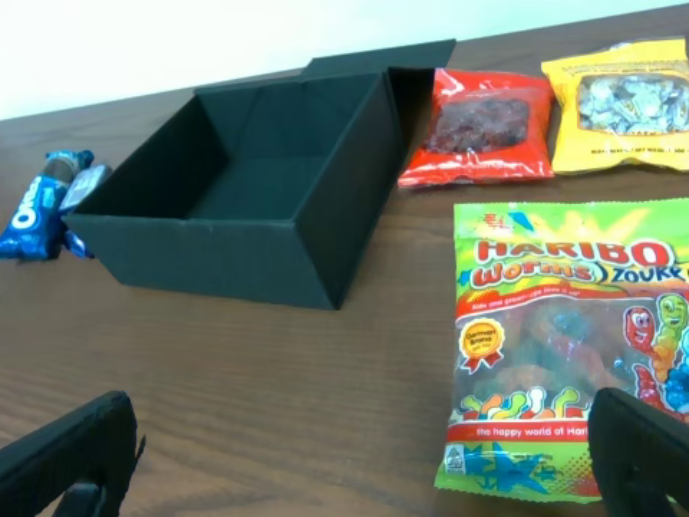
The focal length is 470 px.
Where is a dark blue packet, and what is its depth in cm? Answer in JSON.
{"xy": [29, 241], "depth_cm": 44.1}
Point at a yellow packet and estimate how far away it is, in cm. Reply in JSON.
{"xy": [638, 119], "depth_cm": 32.3}
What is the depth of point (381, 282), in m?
0.317
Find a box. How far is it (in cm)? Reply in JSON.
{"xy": [223, 178], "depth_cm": 45.7}
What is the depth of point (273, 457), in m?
0.247
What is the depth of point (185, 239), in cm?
28.8
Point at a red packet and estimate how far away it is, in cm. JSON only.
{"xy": [484, 144], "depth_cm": 34.7}
